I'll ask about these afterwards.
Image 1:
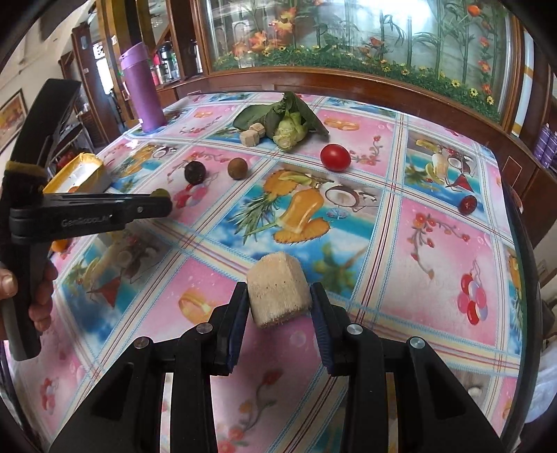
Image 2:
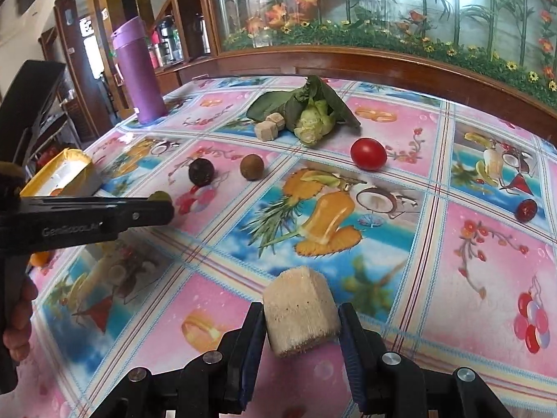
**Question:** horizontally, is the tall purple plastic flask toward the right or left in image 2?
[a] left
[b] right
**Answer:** [a]

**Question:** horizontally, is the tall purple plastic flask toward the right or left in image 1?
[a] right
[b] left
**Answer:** [b]

